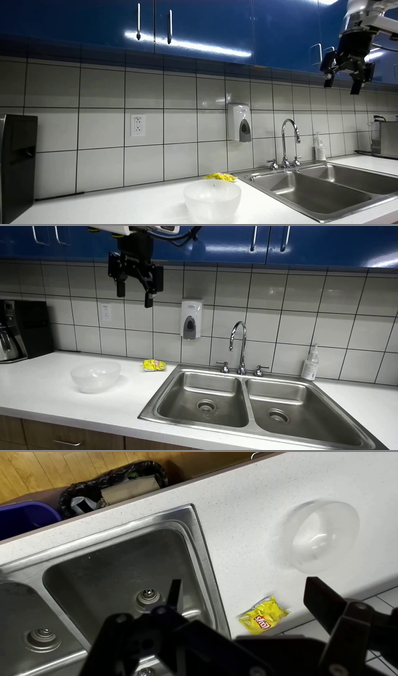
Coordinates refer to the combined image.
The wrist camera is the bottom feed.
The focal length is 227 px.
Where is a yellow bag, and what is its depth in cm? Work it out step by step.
Pixel: (264, 615)
Edge pixels: (247, 629), (278, 605)
Size in the image = sqrt((278 - 247)^2 + (629 - 605)^2) = 39 px
Physical size: about 13.1 cm
Depth = focal length * physical size / size in the image = 227 * 13.1 / 39 = 76.2 cm
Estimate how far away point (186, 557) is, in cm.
63.1
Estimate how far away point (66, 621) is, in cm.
60.9
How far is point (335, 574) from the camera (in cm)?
78.3
